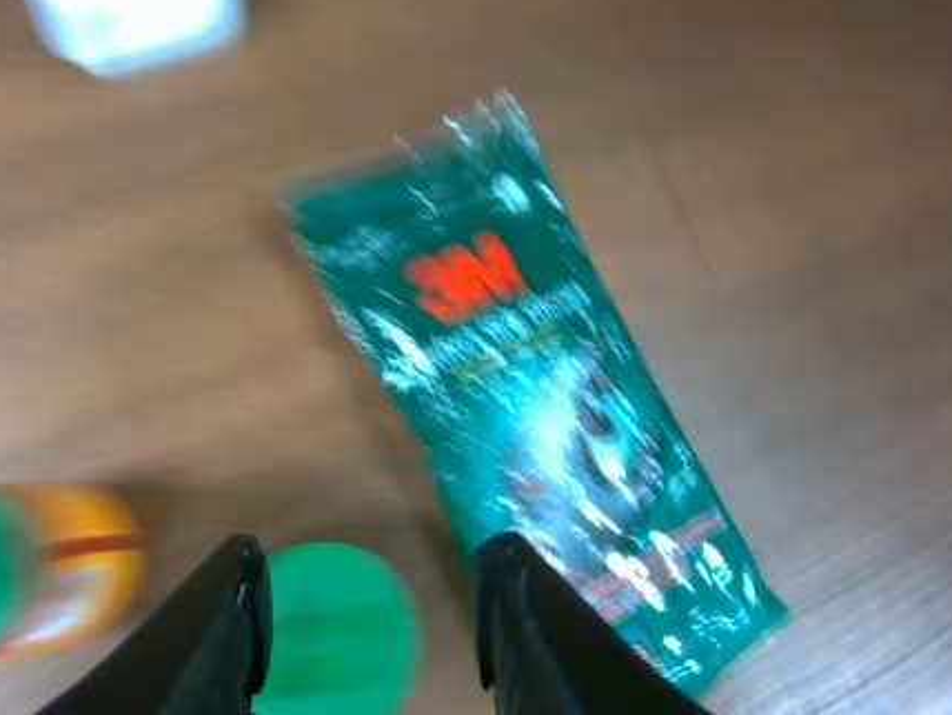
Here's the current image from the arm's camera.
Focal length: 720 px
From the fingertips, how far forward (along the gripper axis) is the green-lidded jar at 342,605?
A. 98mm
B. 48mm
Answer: A
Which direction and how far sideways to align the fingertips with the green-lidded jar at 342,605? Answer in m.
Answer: left: 0.012m
